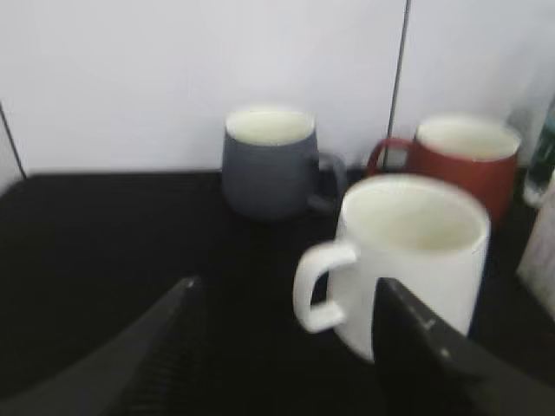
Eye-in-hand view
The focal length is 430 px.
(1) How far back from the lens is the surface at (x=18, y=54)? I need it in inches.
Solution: 15.5in
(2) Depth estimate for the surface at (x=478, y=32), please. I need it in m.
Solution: 0.395m
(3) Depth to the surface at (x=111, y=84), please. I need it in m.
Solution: 0.411m
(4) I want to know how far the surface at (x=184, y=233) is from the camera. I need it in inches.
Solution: 14.0in
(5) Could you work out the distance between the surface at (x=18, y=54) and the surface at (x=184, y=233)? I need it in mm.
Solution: 230mm
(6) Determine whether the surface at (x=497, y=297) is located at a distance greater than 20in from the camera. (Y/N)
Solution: N
